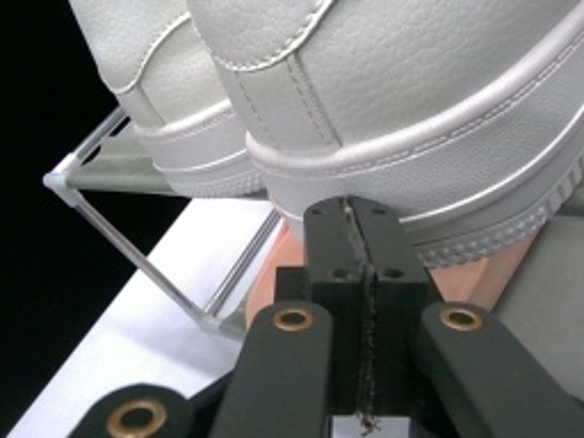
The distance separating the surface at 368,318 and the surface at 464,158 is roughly 4 cm.
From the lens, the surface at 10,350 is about 111 cm away.
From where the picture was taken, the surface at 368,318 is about 8 cm away.
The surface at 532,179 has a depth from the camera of 12 cm.
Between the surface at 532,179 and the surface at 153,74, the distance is 12 cm.
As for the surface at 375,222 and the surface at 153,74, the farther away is the surface at 153,74.
